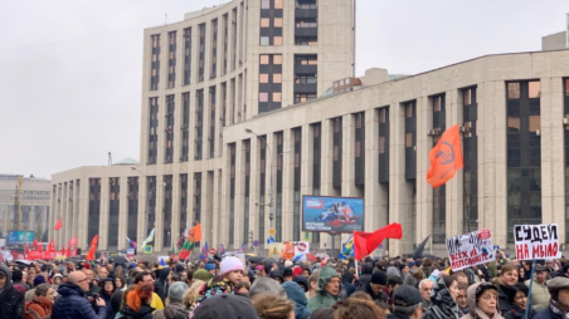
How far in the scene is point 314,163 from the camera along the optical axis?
2904 inches

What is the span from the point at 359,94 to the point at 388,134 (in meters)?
4.42

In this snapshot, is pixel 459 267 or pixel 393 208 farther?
pixel 393 208

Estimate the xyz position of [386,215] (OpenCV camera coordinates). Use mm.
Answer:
(7614, 4163, 67000)

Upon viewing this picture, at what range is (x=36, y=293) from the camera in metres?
11.8

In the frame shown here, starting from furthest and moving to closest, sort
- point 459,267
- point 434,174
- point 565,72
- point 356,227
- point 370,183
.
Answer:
point 370,183, point 565,72, point 356,227, point 434,174, point 459,267

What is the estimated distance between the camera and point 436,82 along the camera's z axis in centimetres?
6059

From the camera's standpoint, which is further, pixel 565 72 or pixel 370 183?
pixel 370 183

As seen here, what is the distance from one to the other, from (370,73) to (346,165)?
1085cm

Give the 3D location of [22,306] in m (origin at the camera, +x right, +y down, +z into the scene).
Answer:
(-3.09, 1.74, 10.64)

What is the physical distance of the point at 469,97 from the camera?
58812 mm

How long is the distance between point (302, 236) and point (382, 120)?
1238cm

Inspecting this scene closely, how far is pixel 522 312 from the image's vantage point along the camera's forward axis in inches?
419

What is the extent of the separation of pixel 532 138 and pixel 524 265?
39213 millimetres

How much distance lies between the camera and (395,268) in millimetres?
17797

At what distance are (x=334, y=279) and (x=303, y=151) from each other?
63.8 meters

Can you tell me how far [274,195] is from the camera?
78500mm

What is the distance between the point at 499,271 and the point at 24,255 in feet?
127

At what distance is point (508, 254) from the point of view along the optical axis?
53.8 meters

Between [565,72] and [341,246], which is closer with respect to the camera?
[565,72]

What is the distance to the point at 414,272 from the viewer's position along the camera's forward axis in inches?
611

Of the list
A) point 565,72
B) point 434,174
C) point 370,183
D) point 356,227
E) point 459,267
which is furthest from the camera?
point 370,183

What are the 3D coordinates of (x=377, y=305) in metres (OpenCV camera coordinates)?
(0.52, 0.83, 5.11)
